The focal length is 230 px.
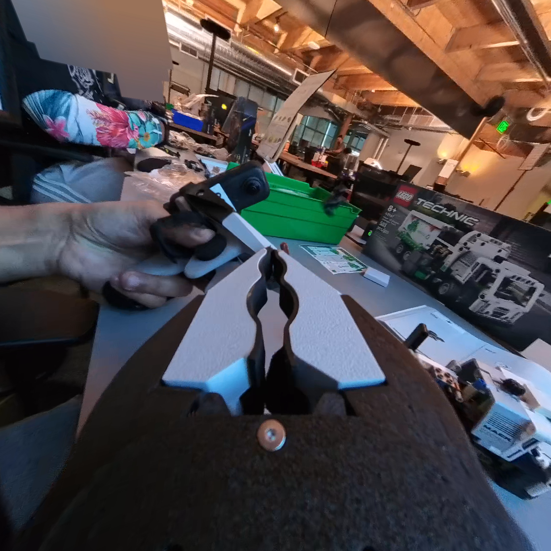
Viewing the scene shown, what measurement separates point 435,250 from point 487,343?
193mm

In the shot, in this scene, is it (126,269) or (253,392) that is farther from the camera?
(126,269)

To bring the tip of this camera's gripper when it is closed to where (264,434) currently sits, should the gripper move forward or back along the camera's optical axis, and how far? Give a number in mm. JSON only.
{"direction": "back", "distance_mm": 101}

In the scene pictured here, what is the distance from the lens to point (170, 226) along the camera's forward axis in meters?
0.172

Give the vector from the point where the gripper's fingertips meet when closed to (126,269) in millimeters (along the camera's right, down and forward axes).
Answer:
(-135, 9, 59)

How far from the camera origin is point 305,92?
107.5 cm

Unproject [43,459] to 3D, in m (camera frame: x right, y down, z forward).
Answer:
(-0.223, 0.177, 0.222)

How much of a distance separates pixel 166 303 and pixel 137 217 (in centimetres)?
9.9

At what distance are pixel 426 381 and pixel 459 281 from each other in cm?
51.3

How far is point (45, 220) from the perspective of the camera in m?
0.192

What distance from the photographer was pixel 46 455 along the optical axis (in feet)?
0.740

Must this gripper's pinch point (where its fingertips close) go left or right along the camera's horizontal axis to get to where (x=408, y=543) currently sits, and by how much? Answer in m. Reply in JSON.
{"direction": "right", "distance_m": 0.022}

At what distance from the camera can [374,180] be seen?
158.6cm

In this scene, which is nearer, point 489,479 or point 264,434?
point 264,434

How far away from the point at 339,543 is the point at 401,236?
0.588 meters

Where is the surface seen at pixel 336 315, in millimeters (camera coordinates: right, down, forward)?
(23, 15, 86)

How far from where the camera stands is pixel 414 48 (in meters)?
3.974

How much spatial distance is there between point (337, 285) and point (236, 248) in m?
0.278

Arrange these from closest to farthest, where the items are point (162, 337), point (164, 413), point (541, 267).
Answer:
point (164, 413) < point (162, 337) < point (541, 267)

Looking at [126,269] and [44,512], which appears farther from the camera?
[126,269]

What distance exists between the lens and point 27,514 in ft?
0.616

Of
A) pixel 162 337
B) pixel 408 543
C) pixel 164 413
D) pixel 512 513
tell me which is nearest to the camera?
pixel 408 543

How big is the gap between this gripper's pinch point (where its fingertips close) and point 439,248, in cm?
47.6

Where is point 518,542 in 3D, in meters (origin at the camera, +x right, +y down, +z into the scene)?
(0.042, 0.046, 0.040)

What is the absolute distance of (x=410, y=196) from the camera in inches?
20.23

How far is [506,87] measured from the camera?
460.3 centimetres

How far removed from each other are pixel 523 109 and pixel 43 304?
25.286ft
